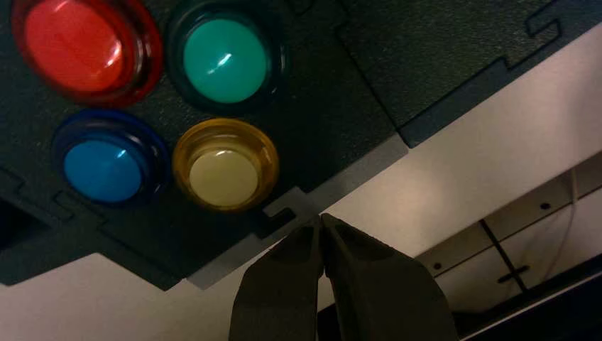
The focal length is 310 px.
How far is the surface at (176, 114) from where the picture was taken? 9 cm
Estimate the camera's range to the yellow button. 9 cm
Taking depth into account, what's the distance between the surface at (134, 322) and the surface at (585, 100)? 39 cm
